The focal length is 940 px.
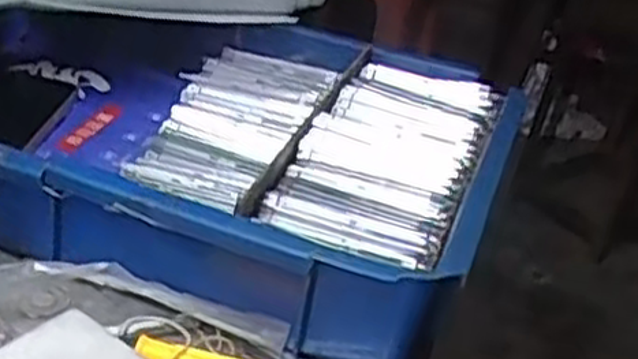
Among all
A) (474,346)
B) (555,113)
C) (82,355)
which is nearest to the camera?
(82,355)

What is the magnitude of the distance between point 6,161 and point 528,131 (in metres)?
1.661

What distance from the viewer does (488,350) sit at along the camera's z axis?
1480mm

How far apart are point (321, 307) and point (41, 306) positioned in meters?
0.152

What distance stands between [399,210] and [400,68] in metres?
0.174

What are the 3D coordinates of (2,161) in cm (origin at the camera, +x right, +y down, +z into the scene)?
(-16.5, -0.9, 47.5)

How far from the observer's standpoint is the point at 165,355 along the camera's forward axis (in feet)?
1.536

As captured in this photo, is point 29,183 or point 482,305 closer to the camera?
point 29,183

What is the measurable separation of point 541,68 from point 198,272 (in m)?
1.775

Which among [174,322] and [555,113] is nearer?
[174,322]

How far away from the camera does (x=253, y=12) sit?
0.663m

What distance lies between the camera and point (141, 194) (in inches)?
18.27

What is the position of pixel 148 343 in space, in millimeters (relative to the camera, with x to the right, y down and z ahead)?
(-87, 83, 469)

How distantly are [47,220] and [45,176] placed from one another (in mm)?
31

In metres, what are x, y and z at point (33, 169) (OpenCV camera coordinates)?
(-0.147, -0.005, 0.472)

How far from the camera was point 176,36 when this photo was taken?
26.40 inches

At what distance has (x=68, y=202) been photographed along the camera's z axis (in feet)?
1.571

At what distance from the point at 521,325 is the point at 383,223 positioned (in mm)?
1139

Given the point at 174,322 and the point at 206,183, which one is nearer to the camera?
the point at 174,322

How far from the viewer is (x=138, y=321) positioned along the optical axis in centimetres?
48.8

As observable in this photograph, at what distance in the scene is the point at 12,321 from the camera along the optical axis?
0.484 meters

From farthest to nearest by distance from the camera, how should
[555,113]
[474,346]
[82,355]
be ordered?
1. [555,113]
2. [474,346]
3. [82,355]

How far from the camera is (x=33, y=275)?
1.549 ft
